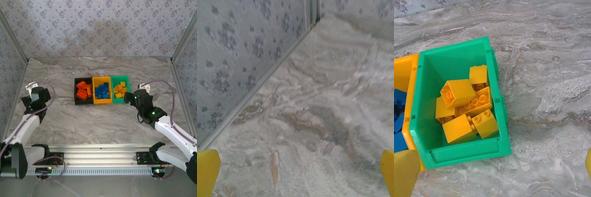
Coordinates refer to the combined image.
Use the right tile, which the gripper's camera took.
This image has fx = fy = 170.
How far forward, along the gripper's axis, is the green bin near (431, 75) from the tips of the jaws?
About 20.2 cm.

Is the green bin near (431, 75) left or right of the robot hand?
Left, judging by the image.

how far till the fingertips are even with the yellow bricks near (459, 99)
15.0 cm forward.

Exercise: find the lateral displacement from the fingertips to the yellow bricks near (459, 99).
Around 6.1 cm left.

